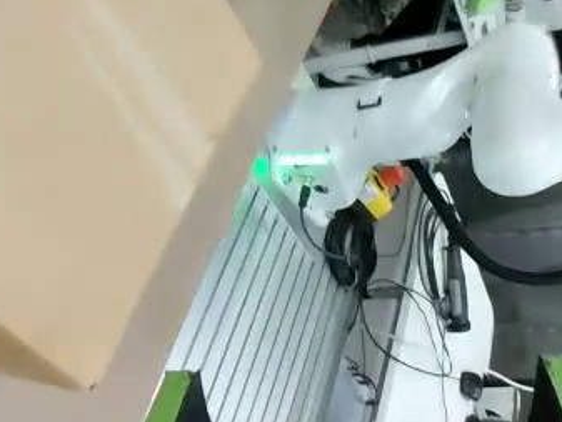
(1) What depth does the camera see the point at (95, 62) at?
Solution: Approximately 0.275 m.
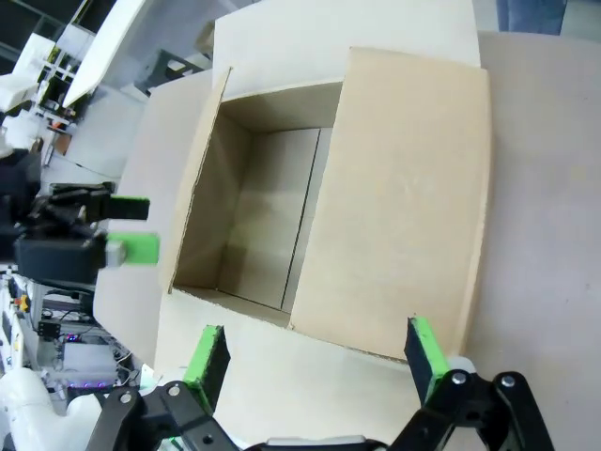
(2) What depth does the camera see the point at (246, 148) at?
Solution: Approximately 0.495 m.
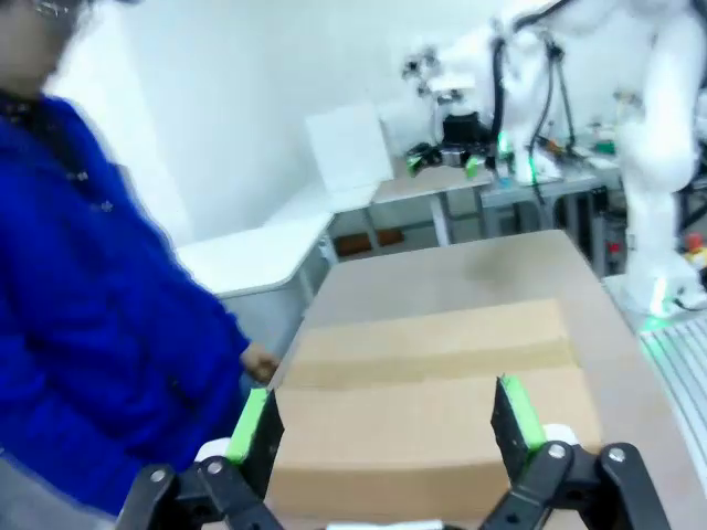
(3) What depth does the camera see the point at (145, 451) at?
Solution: Approximately 0.426 m.
